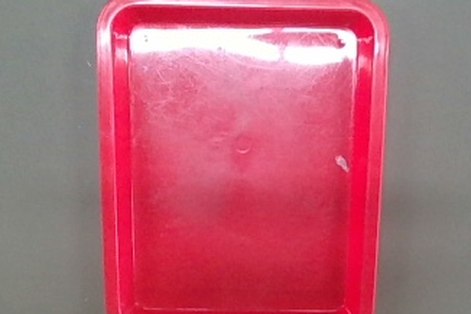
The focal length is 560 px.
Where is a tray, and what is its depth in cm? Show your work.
Pixel: (242, 100)
Opposite edges: (101, 165), (379, 170)
Apparent size = √((379 - 101)² + (170 - 165)²) = 278 px
Real size ≈ 26.3 cm
Depth = focal length · real size / apparent size = 560 · 26.3 / 278 = 53.0 cm
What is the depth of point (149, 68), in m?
0.53
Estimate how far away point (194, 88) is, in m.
0.54
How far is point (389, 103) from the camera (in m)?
0.54
